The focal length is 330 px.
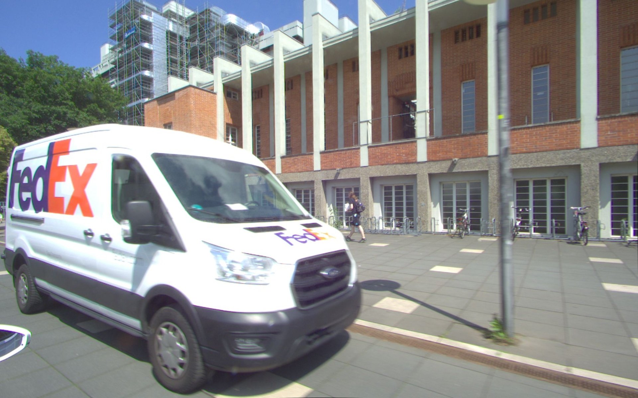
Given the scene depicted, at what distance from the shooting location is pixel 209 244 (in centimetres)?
255

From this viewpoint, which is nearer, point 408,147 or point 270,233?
point 270,233

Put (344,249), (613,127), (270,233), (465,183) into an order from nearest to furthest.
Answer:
(270,233) → (344,249) → (613,127) → (465,183)

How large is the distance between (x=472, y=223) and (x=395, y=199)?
3775mm

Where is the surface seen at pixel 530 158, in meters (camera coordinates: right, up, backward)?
(8.06, 1.71, -12.47)

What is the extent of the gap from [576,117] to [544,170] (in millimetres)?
3213

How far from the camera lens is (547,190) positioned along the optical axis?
12.8 metres

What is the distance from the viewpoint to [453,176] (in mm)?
14554

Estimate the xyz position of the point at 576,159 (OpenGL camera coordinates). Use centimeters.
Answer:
(918, 157, -1168)

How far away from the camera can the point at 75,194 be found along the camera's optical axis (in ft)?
12.4

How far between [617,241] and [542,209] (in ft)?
9.50

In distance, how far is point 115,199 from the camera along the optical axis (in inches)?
135

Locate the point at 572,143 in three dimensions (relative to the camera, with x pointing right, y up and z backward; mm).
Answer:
(9086, 2116, -11714)

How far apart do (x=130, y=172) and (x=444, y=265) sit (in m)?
6.74

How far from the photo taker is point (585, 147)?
11.5 m

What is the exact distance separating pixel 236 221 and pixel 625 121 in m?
13.8

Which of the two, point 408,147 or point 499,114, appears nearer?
point 499,114

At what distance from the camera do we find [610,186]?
453 inches

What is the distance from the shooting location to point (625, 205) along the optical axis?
37.9 feet

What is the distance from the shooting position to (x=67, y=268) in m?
3.85

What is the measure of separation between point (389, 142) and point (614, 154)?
9776mm

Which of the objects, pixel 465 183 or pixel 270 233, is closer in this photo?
pixel 270 233

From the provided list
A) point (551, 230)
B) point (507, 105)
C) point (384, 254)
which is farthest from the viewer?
point (551, 230)
